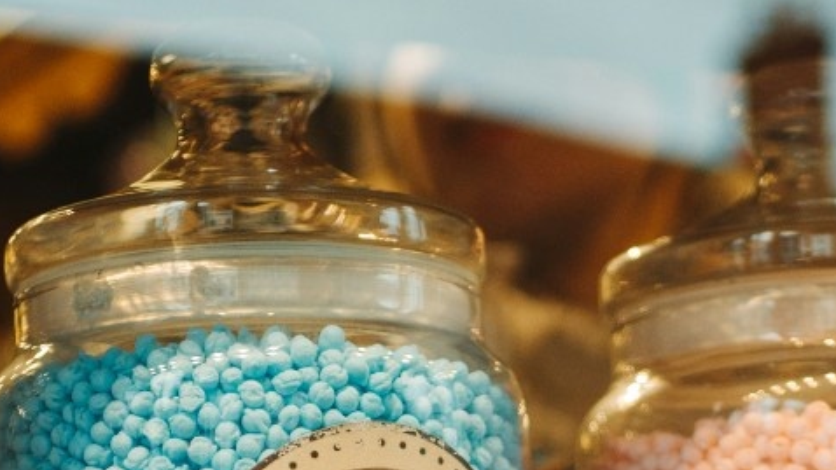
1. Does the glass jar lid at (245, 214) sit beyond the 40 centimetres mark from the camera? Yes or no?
yes
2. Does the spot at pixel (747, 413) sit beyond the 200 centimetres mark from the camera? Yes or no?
no
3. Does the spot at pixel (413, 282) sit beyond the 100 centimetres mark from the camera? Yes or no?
no
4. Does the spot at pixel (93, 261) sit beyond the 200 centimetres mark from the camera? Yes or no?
no
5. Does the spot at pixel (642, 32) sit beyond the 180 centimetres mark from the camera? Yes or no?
no
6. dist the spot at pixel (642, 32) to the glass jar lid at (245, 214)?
about 0.192 metres
